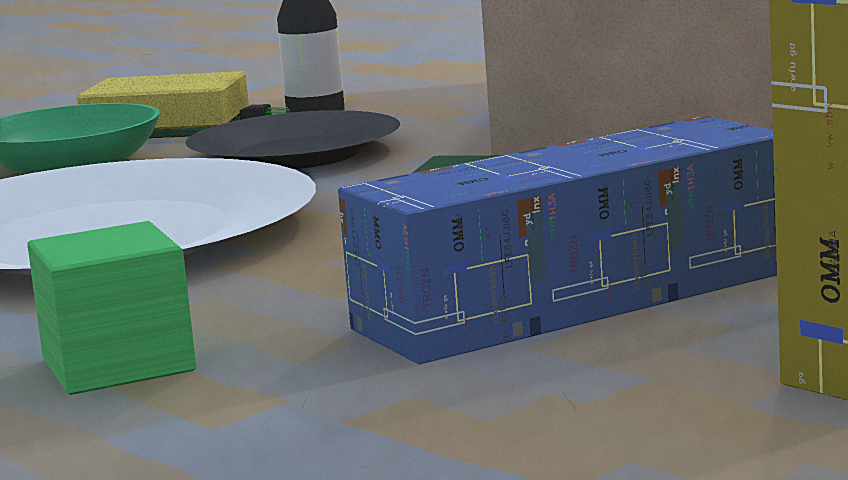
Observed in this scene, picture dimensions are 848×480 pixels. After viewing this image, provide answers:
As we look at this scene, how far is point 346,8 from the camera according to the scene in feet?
6.336

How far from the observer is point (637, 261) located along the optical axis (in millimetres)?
840

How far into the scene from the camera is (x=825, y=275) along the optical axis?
70.7cm

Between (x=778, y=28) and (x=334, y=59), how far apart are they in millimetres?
696

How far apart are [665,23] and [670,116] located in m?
0.053

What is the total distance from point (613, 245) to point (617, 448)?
16.6cm

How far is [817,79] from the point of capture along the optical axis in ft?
2.261

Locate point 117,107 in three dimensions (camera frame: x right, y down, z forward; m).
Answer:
(-0.215, -0.093, 1.294)

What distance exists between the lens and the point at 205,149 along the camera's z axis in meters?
1.211

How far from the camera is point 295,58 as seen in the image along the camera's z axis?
1.354 meters

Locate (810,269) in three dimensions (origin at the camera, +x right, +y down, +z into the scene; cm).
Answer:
(14.9, 1.1, 71.2)

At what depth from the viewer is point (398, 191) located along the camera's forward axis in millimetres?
816

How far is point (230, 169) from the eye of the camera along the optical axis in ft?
3.728

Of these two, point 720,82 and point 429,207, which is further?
point 720,82

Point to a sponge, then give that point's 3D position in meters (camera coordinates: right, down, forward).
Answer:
(178, 99), at (-0.175, -0.100, 1.319)

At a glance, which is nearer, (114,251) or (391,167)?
(114,251)

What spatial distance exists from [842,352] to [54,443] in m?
0.311
